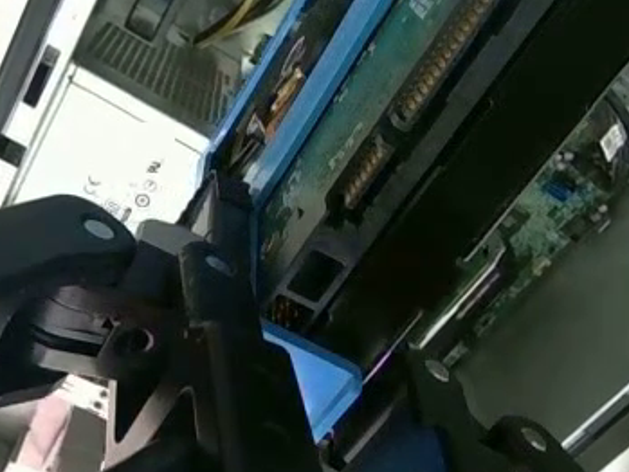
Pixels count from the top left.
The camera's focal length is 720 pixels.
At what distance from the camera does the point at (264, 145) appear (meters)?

0.174 meters.

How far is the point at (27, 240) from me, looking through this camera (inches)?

3.8 inches.

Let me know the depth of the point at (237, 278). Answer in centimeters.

11.4 centimeters.

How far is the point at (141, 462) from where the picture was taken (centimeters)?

7.5 centimeters.

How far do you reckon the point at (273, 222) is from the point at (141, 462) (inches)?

3.0 inches.

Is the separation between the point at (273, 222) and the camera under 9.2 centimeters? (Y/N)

N.

